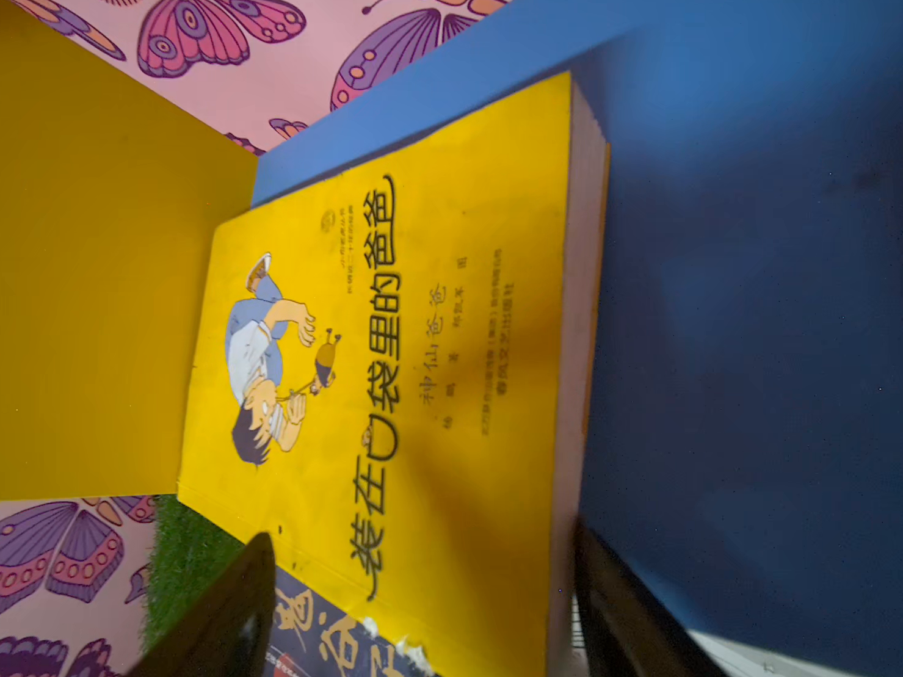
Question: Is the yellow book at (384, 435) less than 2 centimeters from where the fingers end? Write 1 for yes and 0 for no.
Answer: 0

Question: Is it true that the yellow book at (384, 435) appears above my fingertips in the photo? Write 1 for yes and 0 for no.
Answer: 1.

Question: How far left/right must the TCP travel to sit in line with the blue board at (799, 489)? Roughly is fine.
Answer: 8 centimeters right, approximately.

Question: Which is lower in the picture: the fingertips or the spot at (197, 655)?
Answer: The spot at (197, 655) is lower in the picture.

